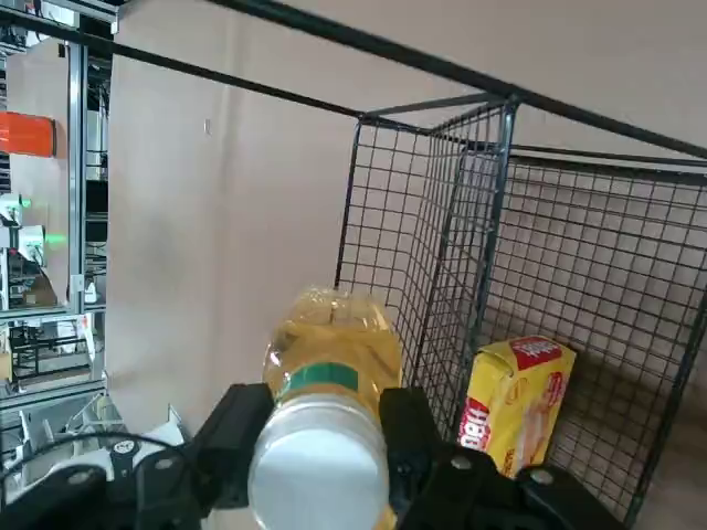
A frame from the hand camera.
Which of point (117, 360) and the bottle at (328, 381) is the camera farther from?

point (117, 360)

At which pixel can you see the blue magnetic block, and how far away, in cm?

not in view

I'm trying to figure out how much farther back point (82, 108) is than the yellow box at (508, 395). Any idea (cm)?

147.4

